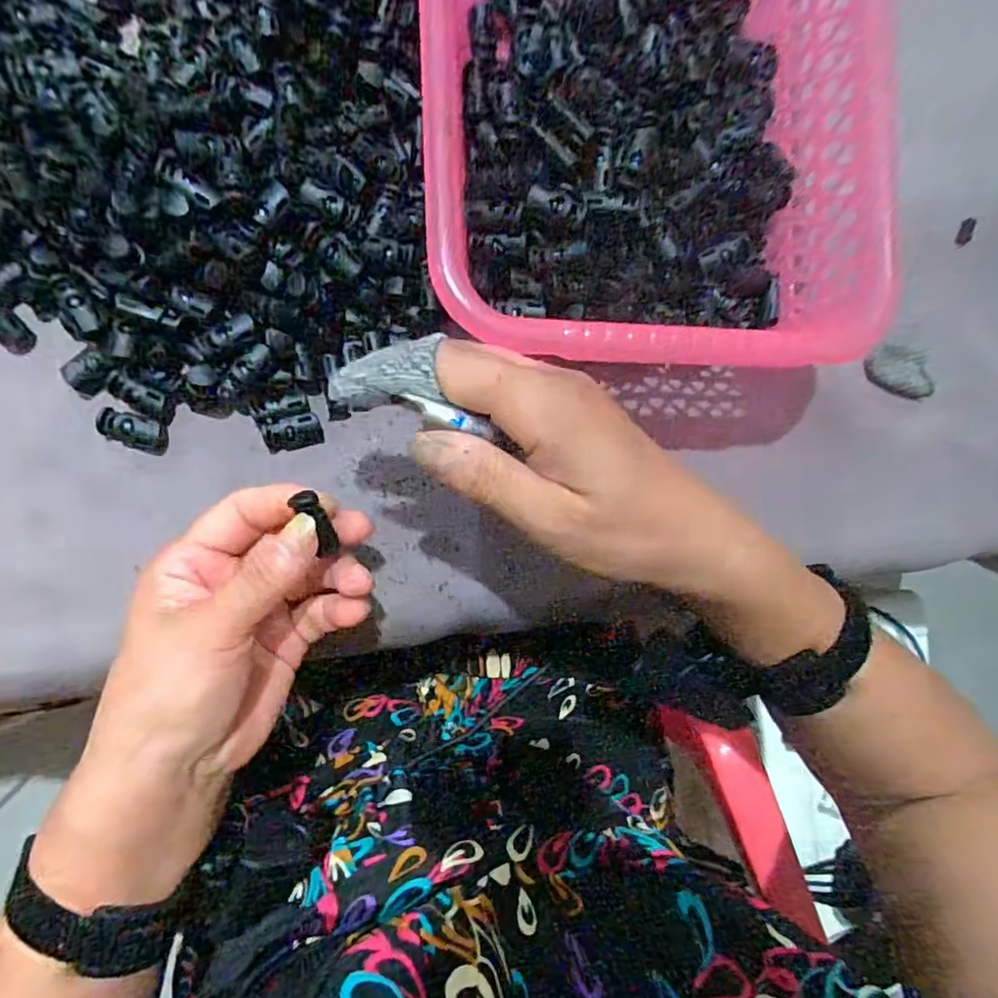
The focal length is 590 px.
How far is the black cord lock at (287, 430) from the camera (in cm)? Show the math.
Opposite edges: (262, 439), (323, 427)
Real size ≈ 3.0 cm
Apparent size = √((323 − 262)² + (439 − 427)²) = 62 px
Depth = focal length × real size ÷ apparent size = 590 × 3.0 ÷ 62 = 28.5 cm
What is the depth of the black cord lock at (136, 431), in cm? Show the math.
Opposite edges: (96, 419), (169, 441)
Real size ≈ 3.6 cm
Apparent size = √((169 − 96)² + (441 − 419)²) = 76 px
Depth = focal length × real size ÷ apparent size = 590 × 3.6 ÷ 76 = 27.9 cm
